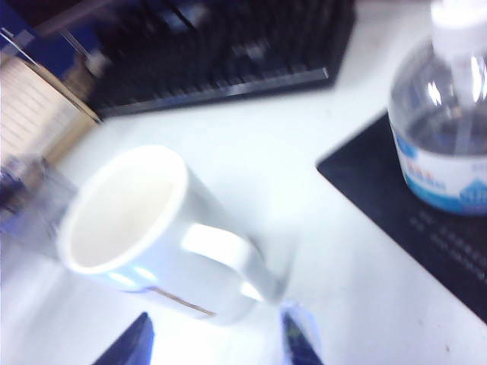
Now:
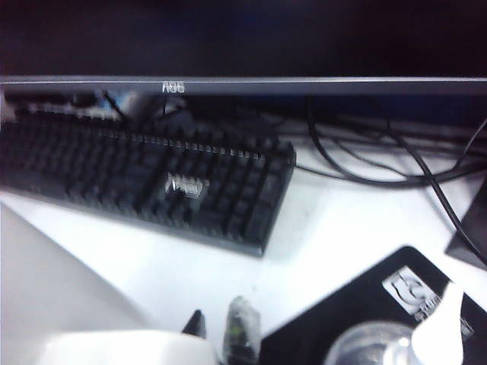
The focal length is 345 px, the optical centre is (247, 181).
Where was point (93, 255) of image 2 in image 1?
[185, 134]
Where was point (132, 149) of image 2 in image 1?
[199, 41]
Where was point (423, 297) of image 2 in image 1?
out of view
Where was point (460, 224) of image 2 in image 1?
out of view
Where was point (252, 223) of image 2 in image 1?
[313, 50]
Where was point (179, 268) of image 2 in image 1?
[256, 121]
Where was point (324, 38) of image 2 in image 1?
out of view
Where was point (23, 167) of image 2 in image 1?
[120, 87]
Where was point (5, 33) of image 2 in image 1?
out of view
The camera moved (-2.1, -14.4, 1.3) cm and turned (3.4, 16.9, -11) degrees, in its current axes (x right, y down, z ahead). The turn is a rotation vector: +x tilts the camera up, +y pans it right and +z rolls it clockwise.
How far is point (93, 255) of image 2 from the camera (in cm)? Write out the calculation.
Match in image 1: (185, 134)
Lens distortion: small
With the camera's turn undone = (185, 134) rotated by (-3.4, -16.9, 11) degrees = (82, 129)
Parallax in y = 129 - 255 = -126 px
Pixels from centre = 129 - 181 = -52 px
Depth = (focal length * move down - pixels from centre * move ahead) / parallax = (345 * (-14.4) - (-52) * 1.3) / (-126) = (-4968 - (-67.6)) / (-126) = -4900.4 / (-126) = 38.9 cm
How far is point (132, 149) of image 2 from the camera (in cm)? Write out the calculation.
Match in image 1: (199, 41)
Lens distortion: small
With the camera's turn undone = (199, 41) rotated by (-3.4, -16.9, 11) degrees = (119, 38)
Parallax in y = 38 - 149 = -111 px
Pixels from centre = 38 - 181 = -143 px
Depth = (focal length * move down - pixels from centre * move ahead) / parallax = (345 * (-14.4) - (-143) * 1.3) / (-111) = (-4968 - (-185.9)) / (-111) = -4782.1 / (-111) = 43.1 cm
